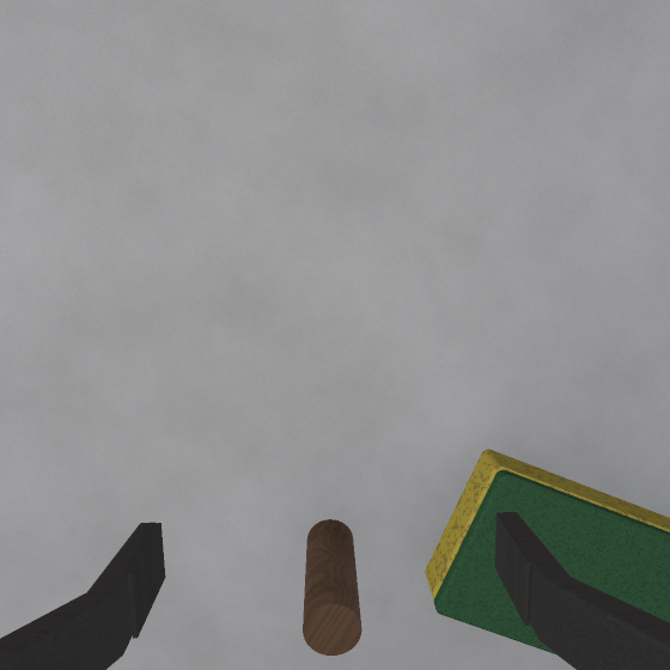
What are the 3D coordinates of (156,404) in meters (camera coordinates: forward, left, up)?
(0.222, 0.070, -0.027)

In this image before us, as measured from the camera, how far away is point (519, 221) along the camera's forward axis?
0.21 m

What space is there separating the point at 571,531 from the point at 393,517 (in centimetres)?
6.8

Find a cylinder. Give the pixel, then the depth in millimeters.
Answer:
[330,590], 189 millimeters

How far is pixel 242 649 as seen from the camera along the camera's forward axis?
245mm

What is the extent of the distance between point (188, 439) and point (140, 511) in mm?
37

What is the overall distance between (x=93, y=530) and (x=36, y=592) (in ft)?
0.13

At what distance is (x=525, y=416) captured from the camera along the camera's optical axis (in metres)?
0.23

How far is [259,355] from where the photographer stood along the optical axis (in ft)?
0.72

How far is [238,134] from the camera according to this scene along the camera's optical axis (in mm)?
202

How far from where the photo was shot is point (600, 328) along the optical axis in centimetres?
21.9

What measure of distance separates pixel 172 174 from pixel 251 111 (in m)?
0.04

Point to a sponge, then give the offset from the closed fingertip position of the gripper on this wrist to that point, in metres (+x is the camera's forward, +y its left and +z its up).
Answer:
[567, 524], offset (0.069, -0.086, -0.018)

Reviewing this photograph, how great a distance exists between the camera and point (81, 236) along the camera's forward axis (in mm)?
208

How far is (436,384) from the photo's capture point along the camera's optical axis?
0.730ft

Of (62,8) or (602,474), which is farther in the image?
(602,474)

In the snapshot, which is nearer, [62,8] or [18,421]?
[62,8]

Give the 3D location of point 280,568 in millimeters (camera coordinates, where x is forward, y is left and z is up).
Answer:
(237, 23, -97)
